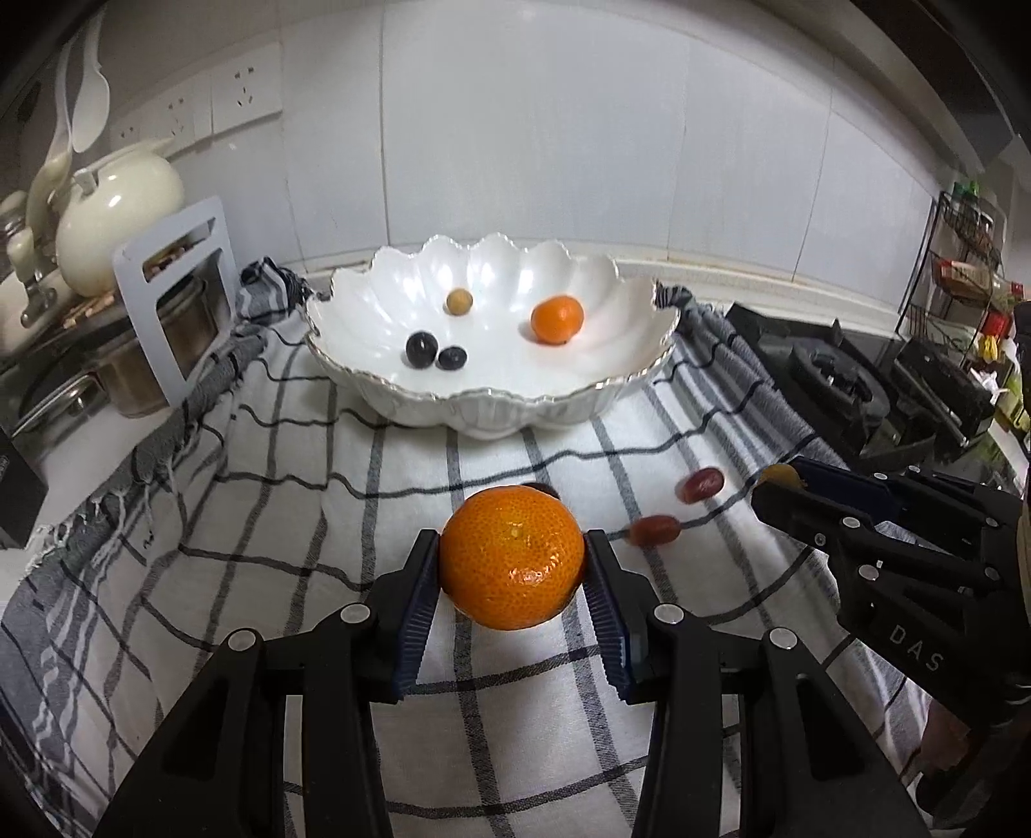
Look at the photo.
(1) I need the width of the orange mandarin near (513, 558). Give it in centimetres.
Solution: Probably around 4.1 cm.
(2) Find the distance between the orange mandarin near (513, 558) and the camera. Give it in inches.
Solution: It's roughly 3.9 in from the lens.
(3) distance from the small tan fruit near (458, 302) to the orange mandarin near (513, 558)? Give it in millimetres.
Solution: 316 mm
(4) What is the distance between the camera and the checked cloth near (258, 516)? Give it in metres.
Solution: Depth: 0.209 m.
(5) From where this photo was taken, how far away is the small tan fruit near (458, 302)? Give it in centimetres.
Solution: It's roughly 36.6 cm from the lens.
